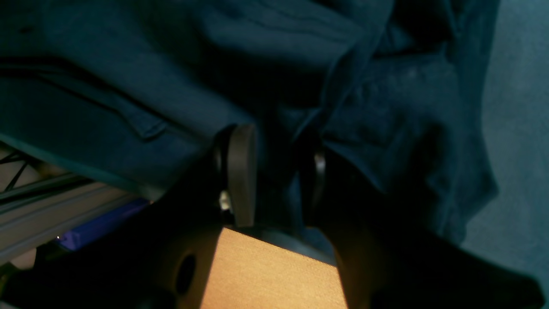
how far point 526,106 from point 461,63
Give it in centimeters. 4
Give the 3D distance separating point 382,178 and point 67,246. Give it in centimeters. 44
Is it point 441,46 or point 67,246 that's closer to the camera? point 441,46
